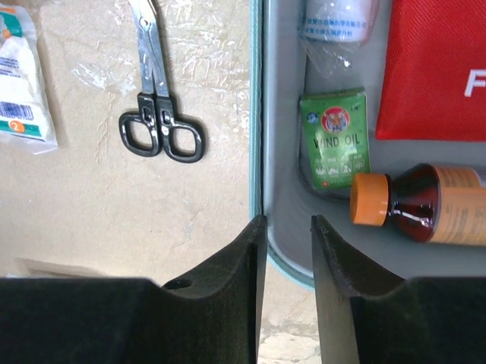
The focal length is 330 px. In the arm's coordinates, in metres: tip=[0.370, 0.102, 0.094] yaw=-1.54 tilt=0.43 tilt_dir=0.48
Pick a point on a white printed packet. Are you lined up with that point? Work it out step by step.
White printed packet: pixel (7, 115)
Where the gripper would land: (307, 169)
Gap right in the picture ≈ -0.215 m
Gap up in the picture ≈ 0.018 m
Picture right, in the arm's axes = (cos(yaw), sin(yaw)) = (cos(-1.54), sin(-1.54)) = (0.031, -1.000)
Picture up, in the arm's axes = (-sin(yaw), cos(yaw)) = (1.000, 0.031)
Move = gap right · picture right + gap up · picture up = -0.215 · (0.031, -1.000) + 0.018 · (1.000, 0.031) = (0.011, 0.216) m
Goal = tip + move = (0.370, 0.102) + (0.011, 0.216) = (0.381, 0.318) m
Length of the move = √(0.011² + 0.216²) = 0.216 m
Lined up (within 0.02 m)? 0.216 ≥ 0.02, so no
